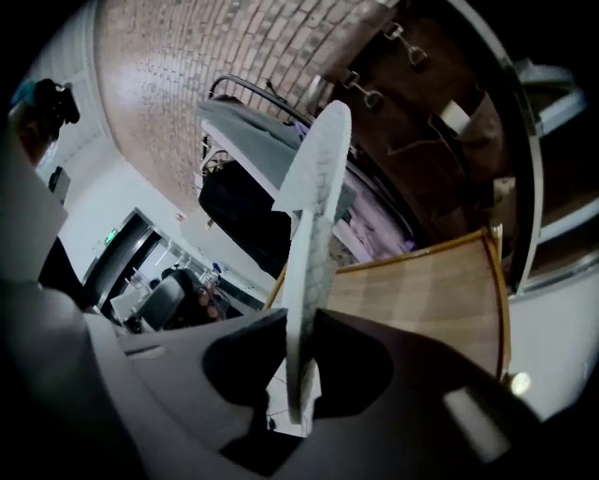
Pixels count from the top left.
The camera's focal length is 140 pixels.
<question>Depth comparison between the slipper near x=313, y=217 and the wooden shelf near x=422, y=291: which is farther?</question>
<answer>The wooden shelf sits farther back.</answer>
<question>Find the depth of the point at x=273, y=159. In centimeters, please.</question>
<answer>29.5 centimeters.</answer>
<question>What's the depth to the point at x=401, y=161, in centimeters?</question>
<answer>Maybe 23.0 centimeters.</answer>
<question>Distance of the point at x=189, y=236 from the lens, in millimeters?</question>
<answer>Approximately 1479 millimeters.</answer>
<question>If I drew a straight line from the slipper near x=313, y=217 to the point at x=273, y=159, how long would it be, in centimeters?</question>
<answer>Somewhere around 27.4 centimeters.</answer>
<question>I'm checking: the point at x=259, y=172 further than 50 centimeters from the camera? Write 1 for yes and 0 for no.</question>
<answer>0</answer>
